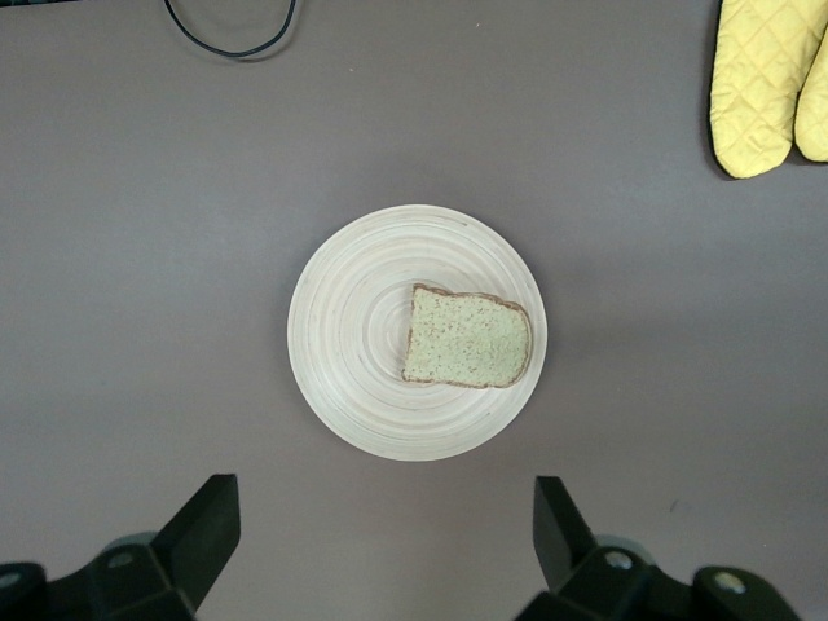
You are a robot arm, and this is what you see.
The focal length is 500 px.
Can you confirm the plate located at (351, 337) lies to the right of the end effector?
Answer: No
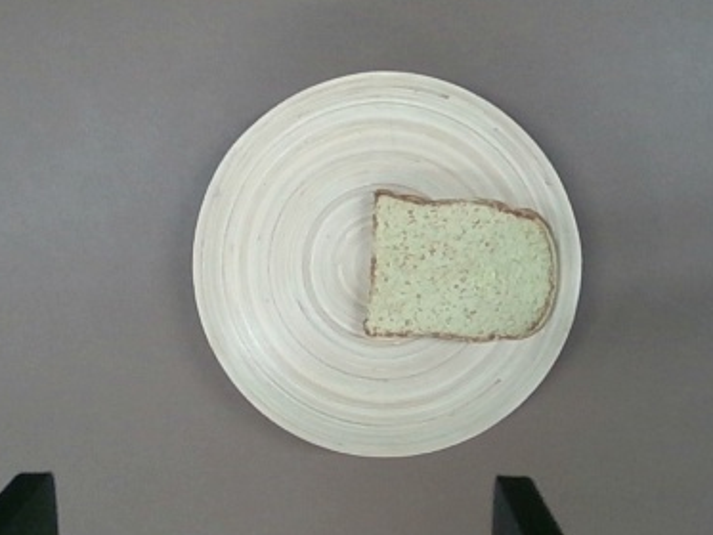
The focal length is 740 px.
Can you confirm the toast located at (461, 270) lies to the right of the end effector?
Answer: Yes
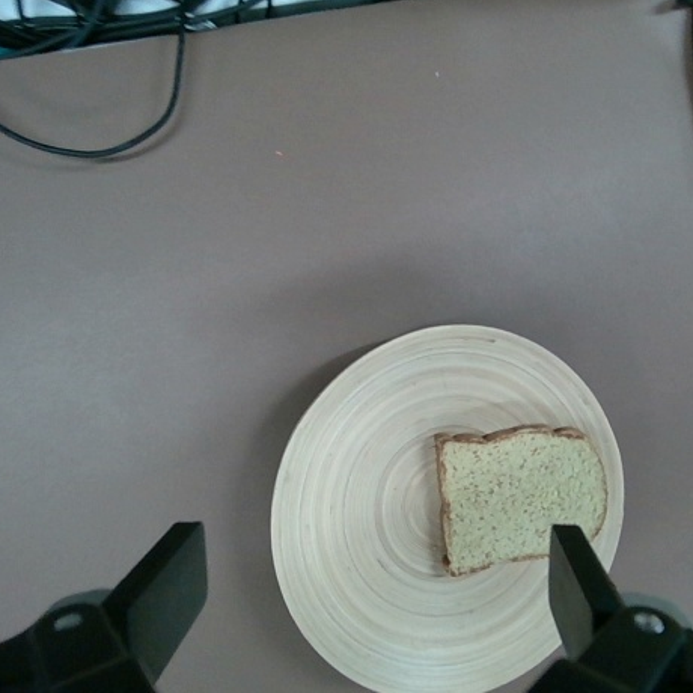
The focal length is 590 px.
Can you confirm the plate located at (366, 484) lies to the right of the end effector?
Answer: No
